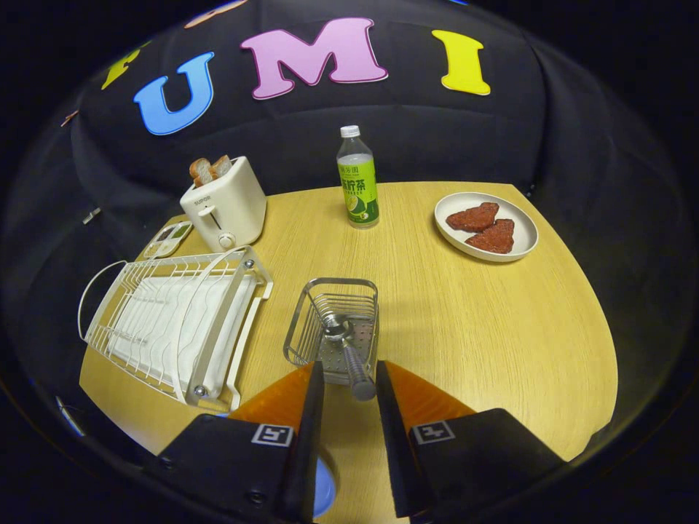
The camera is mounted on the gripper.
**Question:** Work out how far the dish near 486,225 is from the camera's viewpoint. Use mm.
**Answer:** 363 millimeters

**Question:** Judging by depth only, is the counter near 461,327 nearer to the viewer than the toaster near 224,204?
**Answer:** yes

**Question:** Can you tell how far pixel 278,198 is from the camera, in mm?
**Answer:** 586 millimeters

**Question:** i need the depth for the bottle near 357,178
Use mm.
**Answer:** 356 millimeters

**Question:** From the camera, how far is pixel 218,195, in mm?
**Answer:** 351 millimeters

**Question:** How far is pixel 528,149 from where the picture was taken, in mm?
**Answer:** 518 millimeters

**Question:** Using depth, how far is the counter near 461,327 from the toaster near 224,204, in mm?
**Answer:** 421 millimeters

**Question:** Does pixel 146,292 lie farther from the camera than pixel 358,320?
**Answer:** yes

